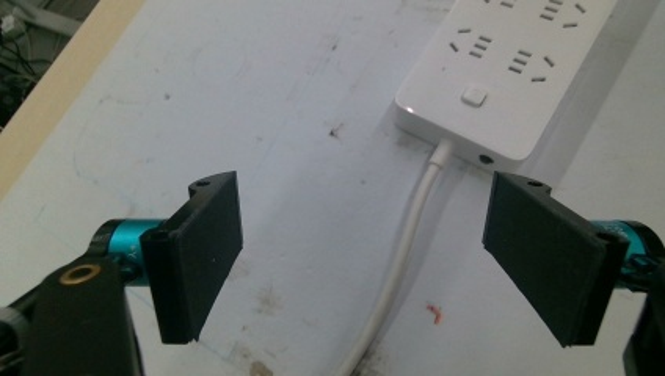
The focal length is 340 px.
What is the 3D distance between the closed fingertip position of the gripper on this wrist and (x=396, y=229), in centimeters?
11.2

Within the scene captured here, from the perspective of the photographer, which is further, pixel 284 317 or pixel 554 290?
pixel 284 317

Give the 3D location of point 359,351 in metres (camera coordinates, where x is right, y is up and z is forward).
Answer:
(0.016, -0.096, 0.198)

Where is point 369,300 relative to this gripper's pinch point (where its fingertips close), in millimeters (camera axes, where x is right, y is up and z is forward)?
(13, -62, 96)

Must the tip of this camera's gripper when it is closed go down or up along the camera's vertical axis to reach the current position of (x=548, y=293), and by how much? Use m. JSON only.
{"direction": "down", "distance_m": 0.018}

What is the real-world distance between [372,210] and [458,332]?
0.088 metres

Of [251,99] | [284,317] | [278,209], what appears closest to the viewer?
[284,317]

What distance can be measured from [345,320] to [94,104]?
0.963 ft

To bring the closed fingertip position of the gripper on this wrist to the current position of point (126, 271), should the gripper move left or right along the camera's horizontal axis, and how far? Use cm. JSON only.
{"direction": "left", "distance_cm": 5.6}

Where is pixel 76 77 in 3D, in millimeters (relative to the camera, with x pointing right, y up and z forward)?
(-260, 112, 341)

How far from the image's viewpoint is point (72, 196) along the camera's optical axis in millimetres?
282

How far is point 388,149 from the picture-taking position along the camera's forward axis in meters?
0.238

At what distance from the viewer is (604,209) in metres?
0.199

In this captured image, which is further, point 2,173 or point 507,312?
point 2,173

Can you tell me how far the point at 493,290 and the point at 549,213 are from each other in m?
0.136

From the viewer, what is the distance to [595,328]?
73 millimetres

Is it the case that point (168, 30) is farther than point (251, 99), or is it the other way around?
point (168, 30)

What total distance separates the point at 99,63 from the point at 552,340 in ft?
1.435

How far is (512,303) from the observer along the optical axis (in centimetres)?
19.4

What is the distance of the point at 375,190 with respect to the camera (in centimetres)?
23.1

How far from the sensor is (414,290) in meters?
0.206

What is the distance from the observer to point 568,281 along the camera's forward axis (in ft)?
0.245

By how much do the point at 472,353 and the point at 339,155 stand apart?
148mm

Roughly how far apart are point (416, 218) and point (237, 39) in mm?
219

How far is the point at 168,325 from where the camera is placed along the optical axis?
7.5 centimetres

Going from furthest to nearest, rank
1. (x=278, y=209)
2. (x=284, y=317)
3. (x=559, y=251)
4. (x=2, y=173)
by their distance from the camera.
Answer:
(x=2, y=173) → (x=278, y=209) → (x=284, y=317) → (x=559, y=251)

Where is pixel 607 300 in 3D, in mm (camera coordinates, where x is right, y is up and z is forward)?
(57, -23, 70)
